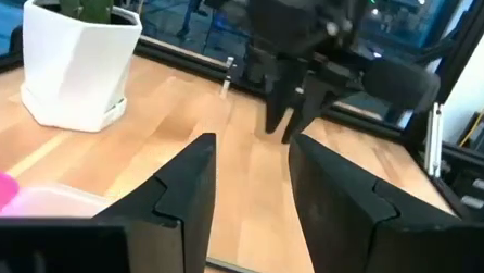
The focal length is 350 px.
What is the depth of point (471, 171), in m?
0.747
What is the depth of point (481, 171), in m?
0.744
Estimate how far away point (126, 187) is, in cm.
36.4
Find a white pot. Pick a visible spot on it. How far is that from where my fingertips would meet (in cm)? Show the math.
Where the fingertips would meet: at (255, 152), depth ≈ 11.0 cm
White pot: at (78, 52), depth ≈ 38.3 cm
Ahead = object depth − fingertip depth = 38.3 − 11.0 = 27.3 cm
Right of the fingertips ≈ -16.8 cm
Down from the fingertips ≈ -6.0 cm
Straight-line distance = √(ahead² + right² + down²) = √(27.3² + (-16.8)² + (-6.0)²) = 32.6 cm
